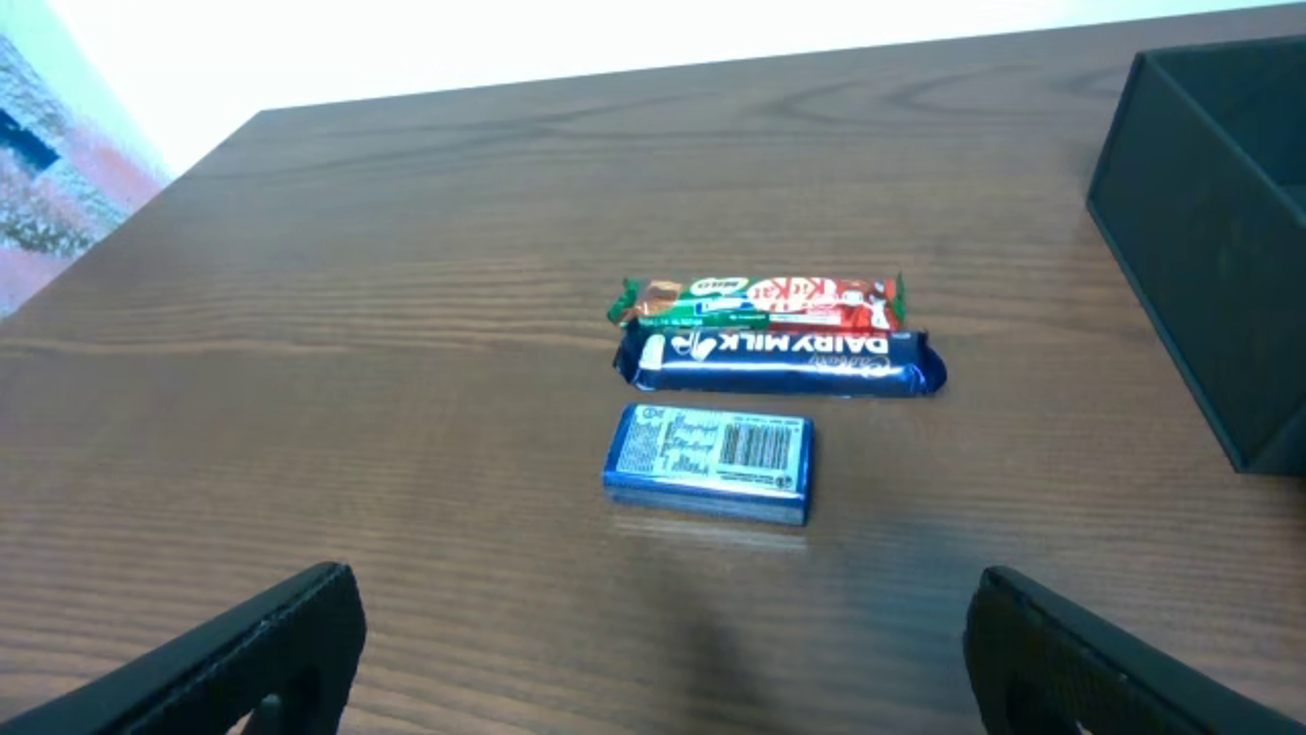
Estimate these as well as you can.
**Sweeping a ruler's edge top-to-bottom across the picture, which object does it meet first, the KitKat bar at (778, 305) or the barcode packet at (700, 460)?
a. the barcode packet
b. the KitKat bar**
b

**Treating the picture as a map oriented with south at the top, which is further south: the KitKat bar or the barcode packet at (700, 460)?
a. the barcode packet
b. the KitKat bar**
b

